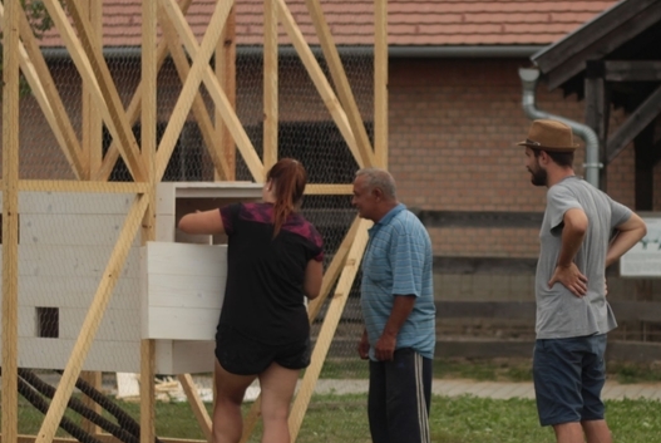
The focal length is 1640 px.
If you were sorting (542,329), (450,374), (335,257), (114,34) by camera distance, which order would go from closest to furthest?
1. (542,329)
2. (335,257)
3. (114,34)
4. (450,374)

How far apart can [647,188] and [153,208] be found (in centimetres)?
1004

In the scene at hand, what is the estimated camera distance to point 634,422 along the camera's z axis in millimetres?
11598

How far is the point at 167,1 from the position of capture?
9.53 meters

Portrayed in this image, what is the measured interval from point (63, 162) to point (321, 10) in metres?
1.93

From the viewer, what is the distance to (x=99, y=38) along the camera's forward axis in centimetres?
928

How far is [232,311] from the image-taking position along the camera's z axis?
800cm

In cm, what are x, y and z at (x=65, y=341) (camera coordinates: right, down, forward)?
(-127, 58, 795)

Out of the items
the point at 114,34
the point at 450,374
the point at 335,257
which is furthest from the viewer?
the point at 450,374

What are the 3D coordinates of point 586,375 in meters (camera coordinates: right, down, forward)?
(1.18, 0.71, 7.51)

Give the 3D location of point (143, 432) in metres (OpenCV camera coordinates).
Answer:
(-0.93, 1.04, 8.14)

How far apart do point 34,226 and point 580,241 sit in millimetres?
2650

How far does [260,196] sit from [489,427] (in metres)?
3.49

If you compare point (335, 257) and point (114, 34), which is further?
point (114, 34)

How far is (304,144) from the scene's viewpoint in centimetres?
1050

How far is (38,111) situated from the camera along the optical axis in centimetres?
1025

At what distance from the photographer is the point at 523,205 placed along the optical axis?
61.0 feet

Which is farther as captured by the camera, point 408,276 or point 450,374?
point 450,374

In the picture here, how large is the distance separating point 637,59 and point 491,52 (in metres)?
2.31

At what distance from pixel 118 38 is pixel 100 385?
9.11ft

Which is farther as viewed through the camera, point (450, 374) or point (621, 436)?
point (450, 374)

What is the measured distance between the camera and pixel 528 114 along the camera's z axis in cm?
1666

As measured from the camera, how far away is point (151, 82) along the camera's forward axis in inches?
321
